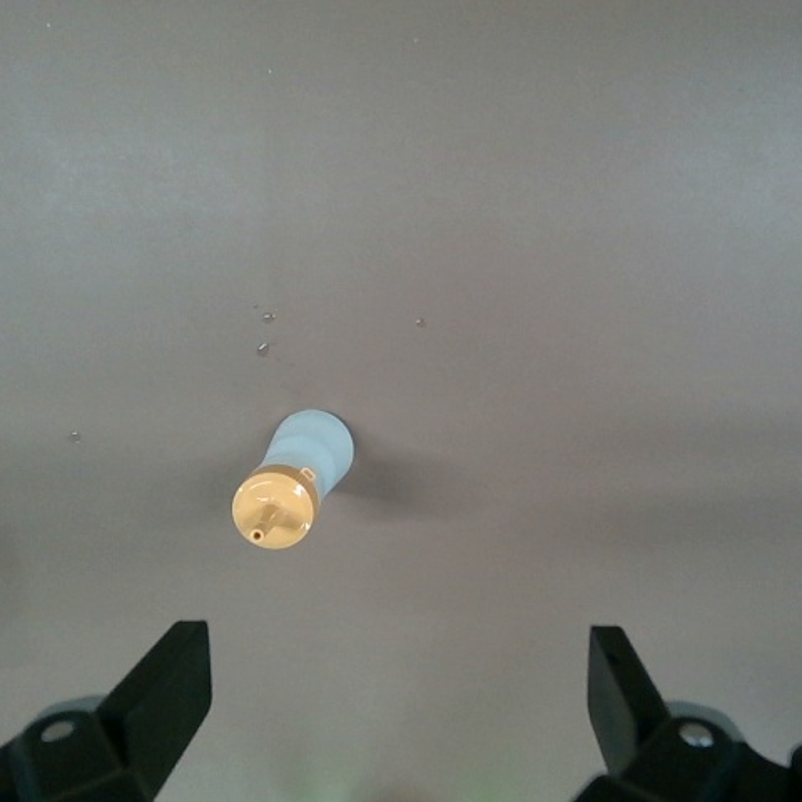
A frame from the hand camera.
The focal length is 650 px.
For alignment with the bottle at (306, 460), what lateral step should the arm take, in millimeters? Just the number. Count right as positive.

-85

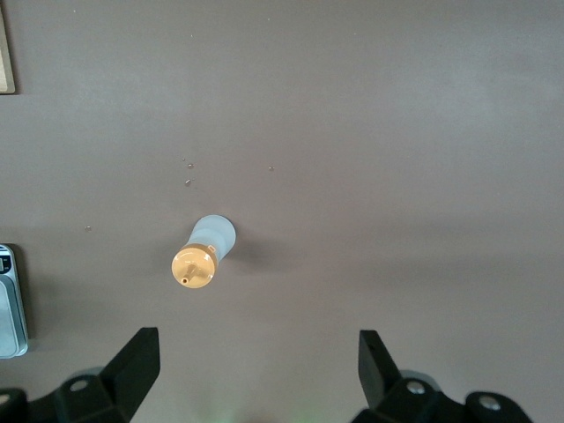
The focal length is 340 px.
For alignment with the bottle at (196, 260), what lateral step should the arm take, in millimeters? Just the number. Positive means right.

-93

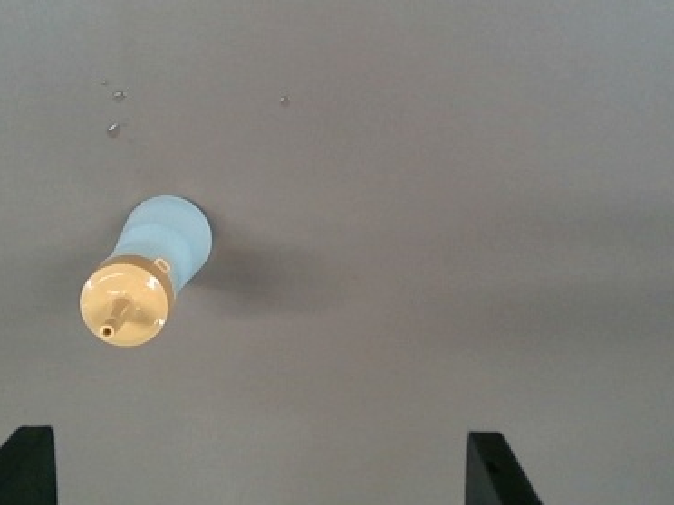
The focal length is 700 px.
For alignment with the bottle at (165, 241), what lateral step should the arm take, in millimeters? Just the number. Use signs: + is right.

-86

